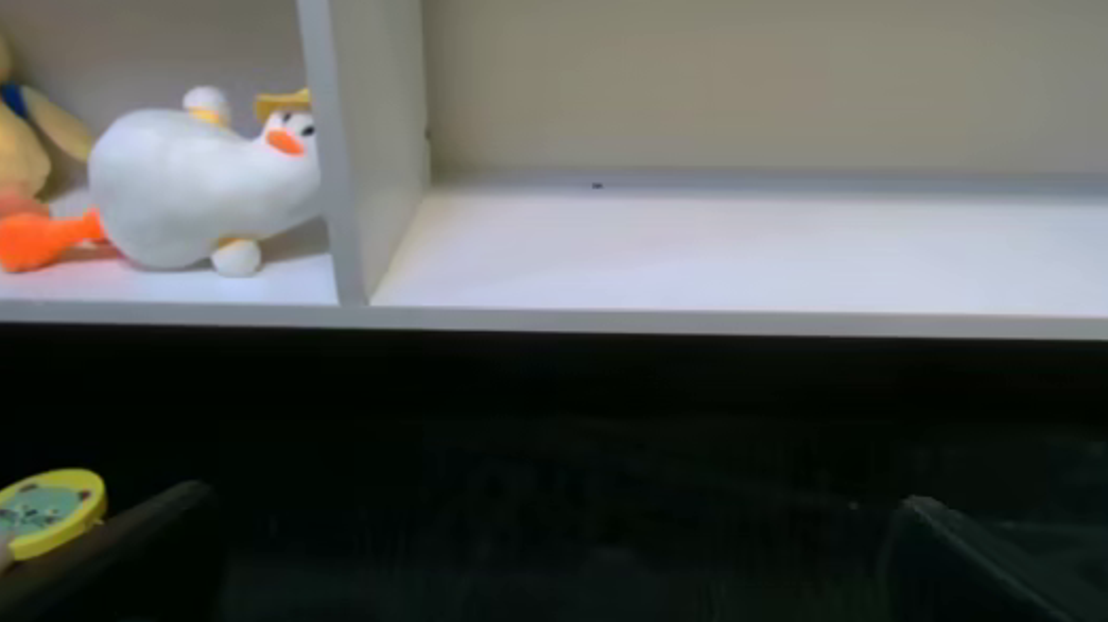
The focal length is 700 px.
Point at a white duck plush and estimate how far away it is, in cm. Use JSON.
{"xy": [202, 192], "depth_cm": 30.0}
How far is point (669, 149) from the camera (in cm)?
47.1
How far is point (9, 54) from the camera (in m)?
0.393
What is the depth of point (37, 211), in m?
0.375
